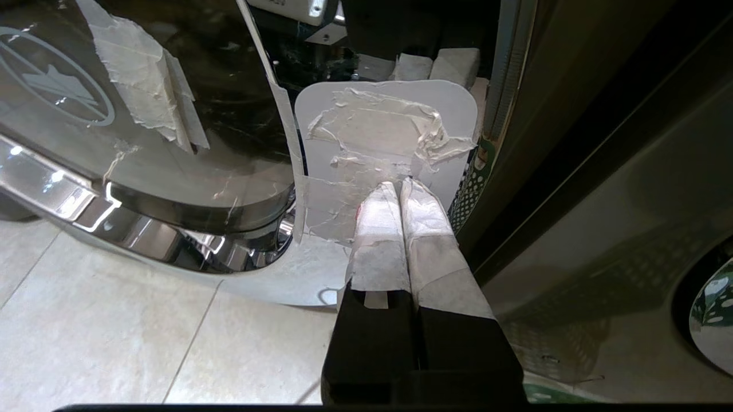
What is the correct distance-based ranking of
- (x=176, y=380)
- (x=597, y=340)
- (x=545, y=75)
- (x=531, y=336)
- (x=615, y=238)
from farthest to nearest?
1. (x=176, y=380)
2. (x=531, y=336)
3. (x=597, y=340)
4. (x=615, y=238)
5. (x=545, y=75)

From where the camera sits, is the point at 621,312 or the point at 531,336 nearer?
the point at 621,312

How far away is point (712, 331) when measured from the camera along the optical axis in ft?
0.98

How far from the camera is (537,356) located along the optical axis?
1.679 feet

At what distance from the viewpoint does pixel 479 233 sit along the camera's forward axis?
0.38m

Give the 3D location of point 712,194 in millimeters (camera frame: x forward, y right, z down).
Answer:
(209, 199, -6)

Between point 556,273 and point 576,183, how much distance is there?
0.11 meters

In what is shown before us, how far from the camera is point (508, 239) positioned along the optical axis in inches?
14.80

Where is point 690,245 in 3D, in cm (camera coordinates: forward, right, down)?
(24.4, 21.8, 2.7)

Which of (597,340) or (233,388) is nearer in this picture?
(597,340)

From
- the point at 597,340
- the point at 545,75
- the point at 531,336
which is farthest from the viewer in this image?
the point at 531,336

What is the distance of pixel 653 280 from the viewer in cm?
29.1

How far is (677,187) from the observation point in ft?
0.72

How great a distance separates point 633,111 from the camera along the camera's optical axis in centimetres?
21.7

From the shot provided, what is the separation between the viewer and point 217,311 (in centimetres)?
65.8

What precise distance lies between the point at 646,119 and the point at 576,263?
0.499ft

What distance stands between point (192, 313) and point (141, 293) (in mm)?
102

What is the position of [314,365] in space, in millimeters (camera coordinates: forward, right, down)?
(631, -90, 275)

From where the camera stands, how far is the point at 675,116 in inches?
7.64

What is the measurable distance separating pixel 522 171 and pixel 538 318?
0.787 feet

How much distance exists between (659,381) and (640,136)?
36.9cm

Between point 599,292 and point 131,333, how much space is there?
2.287 feet

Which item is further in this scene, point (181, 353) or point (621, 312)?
point (181, 353)
